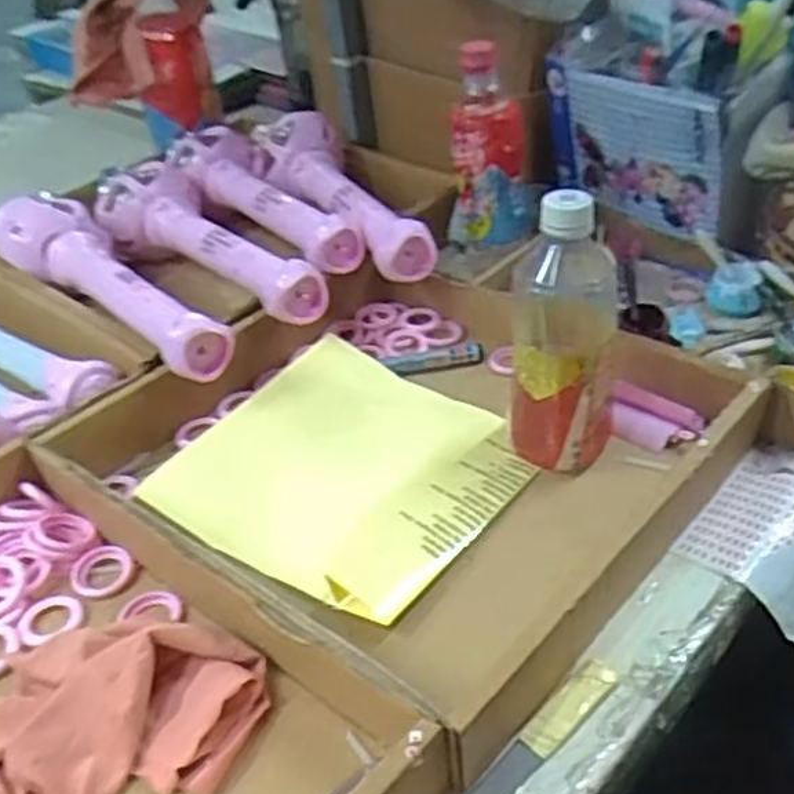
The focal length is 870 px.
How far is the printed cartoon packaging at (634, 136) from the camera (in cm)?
77.5
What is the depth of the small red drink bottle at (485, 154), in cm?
75.8
